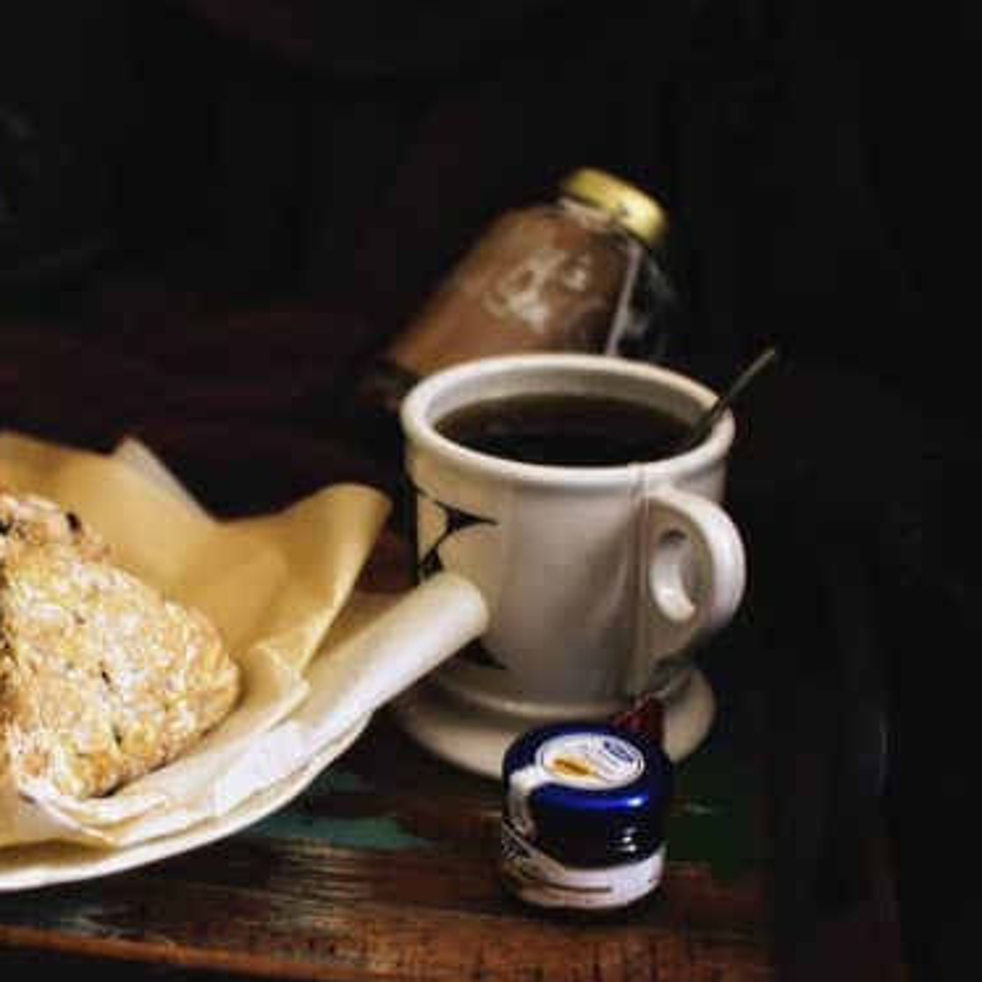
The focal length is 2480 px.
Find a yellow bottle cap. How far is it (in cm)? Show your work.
Position in the image: (618, 203)
Edge pixels: (571, 174), (662, 232)
Apparent size = sqrt((662 - 571)^2 + (232 - 174)^2) = 108 px
True size: about 3.4 cm
Distance = focal length * true size / apparent size = 2480 * 3.4 / 108 = 78.1 cm
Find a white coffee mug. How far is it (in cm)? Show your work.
Position in the image: (571, 563)
Edge pixels: (560, 720), (581, 353)
Apparent size = sqrt((581 - 560)^2 + (720 - 353)^2) = 368 px
True size: about 10.0 cm
Distance = focal length * true size / apparent size = 2480 * 10.0 / 368 = 67.4 cm
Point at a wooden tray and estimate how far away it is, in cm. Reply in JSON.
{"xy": [211, 930], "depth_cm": 63.2}
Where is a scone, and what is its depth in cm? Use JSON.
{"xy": [87, 673], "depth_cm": 64.8}
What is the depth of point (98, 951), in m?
0.611
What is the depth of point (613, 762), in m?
0.627
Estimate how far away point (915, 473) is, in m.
0.758
